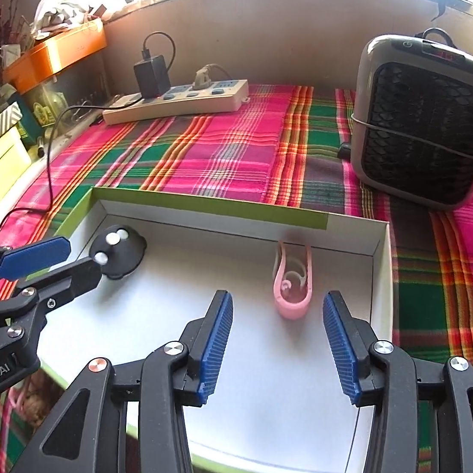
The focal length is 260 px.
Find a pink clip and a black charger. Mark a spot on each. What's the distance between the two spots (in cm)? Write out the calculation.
Pink clip: pixel (292, 287), depth: about 14.6 cm
Black charger: pixel (150, 71), depth: about 31.3 cm
Offset in the image plane: about 34.1 cm
Depth offset = 31.3 - 14.6 = 16.7 cm
Straight-line distance = sqrt(offset in the image plane^2 + depth offset^2) = sqrt(34.1^2 + 16.7^2) = 38.0 cm
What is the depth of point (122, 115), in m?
0.352
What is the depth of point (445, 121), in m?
0.141
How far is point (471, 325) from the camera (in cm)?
13.4
